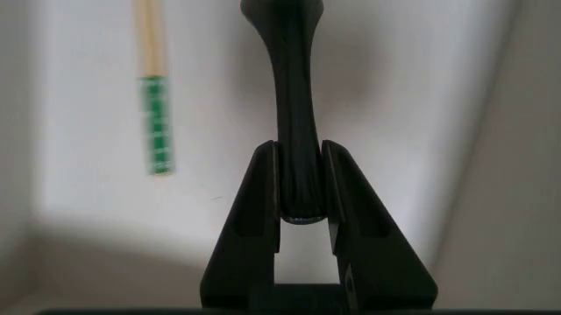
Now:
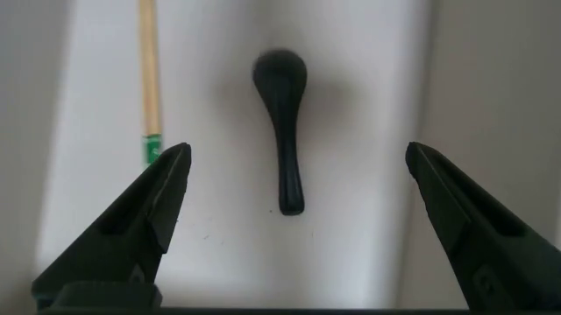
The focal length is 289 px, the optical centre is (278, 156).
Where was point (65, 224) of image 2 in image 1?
[69, 172]
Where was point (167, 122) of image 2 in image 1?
[175, 62]
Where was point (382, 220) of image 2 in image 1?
[421, 191]
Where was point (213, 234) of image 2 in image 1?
[227, 193]
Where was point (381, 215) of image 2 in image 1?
[421, 185]
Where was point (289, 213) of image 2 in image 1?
moved
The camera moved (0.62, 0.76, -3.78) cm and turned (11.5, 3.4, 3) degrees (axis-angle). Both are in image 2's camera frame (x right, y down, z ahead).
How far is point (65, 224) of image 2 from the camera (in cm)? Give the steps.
Same point in image 1: (69, 172)
Lens distortion: small
With the camera's turn undone = (69, 172) rotated by (-11.5, -3.4, -3) degrees = (36, 246)
Disparity in x = 36 - 65 = -29 px
Pixels from centre = 36 - 278 = -242 px
Depth = (focal length · move right - pixels from centre · move ahead) / disparity = (289 · 0.62 - (-242) · (-3.78)) / (-29) = (179.18 - 914.76) / (-29) = -735.58 / (-29) = 25.4 cm
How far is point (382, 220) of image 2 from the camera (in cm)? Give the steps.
Same point in image 1: (421, 191)
Lens distortion: small
With the camera's turn undone = (421, 191) rotated by (-11.5, -3.4, -3) degrees = (409, 243)
Disparity in x = 409 - 382 = 27 px
Pixels from centre = 409 - 278 = 131 px
Depth = (focal length · move right - pixels from centre · move ahead) / disparity = (289 · 0.62 - 131 · (-3.78)) / 27 = (179.18 - (-495.18)) / 27 = 674.36 / 27 = 25.0 cm
